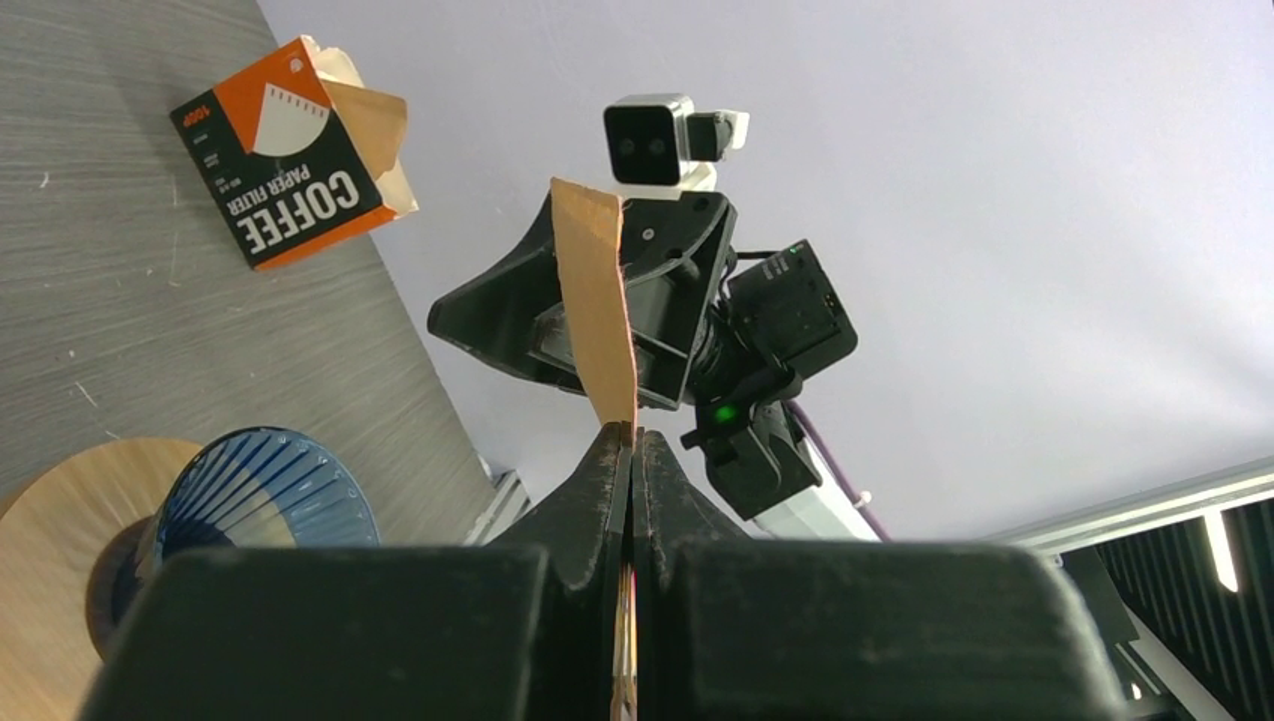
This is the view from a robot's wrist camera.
Teleop here, how wide is the orange filter box at (289, 131) so I can set the jaws? Reply in plain English. Answer: The breadth of the orange filter box at (289, 131) is about 6.8 inches.
How far back from the lens is the orange filter box at (289, 131)? Reply in plain English. Answer: The estimated depth of the orange filter box at (289, 131) from the camera is 19.2 inches.
